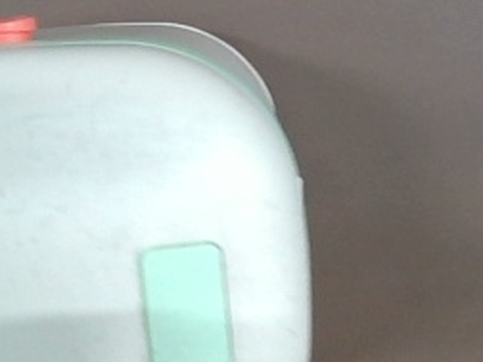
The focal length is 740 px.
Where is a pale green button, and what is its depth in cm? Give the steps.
Location: (183, 276)
Edge pixels: (146, 314), (228, 306)
Size in the image = sqrt((228 - 146)**2 + (314 - 306)**2) = 82 px
Physical size ~ 2.5 cm
Distance from the camera = focal length * physical size / size in the image = 740 * 2.5 / 82 = 22.6 cm
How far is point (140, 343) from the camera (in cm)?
23.0
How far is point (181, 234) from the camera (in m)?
0.224
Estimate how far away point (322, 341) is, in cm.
43.6
